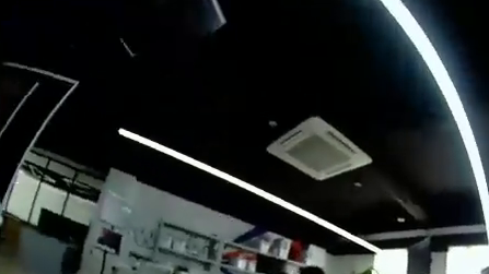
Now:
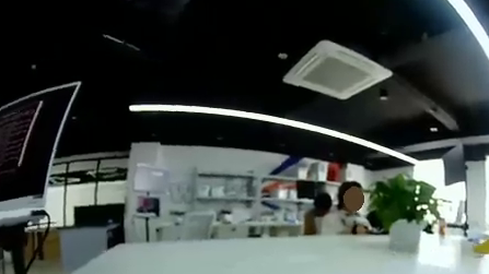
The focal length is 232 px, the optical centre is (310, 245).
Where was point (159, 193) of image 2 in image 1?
[123, 231]
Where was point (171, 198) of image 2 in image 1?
[133, 239]
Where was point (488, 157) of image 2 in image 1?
[450, 248]
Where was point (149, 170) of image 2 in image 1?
[119, 203]
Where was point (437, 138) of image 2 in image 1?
[402, 228]
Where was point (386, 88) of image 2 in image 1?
[362, 176]
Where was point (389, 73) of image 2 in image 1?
[369, 160]
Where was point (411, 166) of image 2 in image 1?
[373, 254]
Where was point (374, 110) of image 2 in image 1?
[347, 196]
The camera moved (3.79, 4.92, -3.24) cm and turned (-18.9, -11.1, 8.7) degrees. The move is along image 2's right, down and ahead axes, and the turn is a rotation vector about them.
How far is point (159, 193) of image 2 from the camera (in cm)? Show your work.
Match in image 1: (123, 231)
Lens distortion: too large to triangulate
Estimated depth ≈ 257.0 cm
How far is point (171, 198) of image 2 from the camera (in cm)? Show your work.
Match in image 1: (133, 239)
Lens distortion: too large to triangulate
Estimated depth ≈ 442.0 cm
